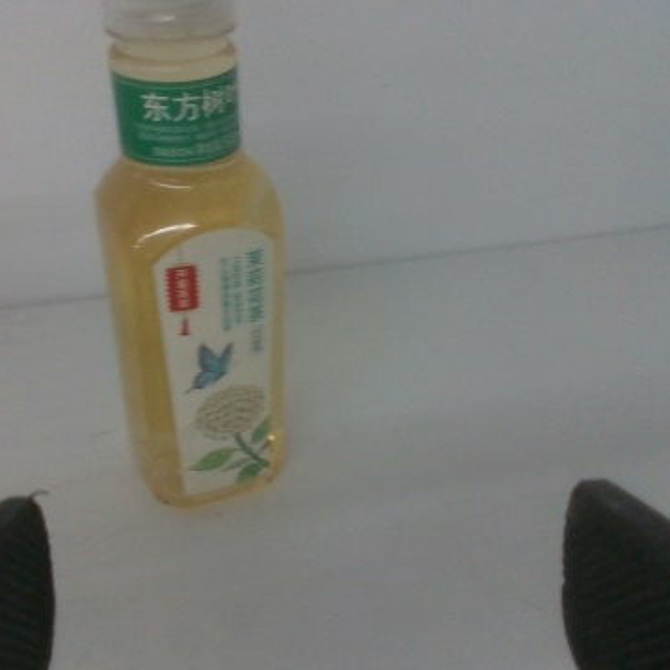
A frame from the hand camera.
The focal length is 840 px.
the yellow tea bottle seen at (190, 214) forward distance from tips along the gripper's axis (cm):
17.1
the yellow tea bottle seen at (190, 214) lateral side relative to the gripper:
left
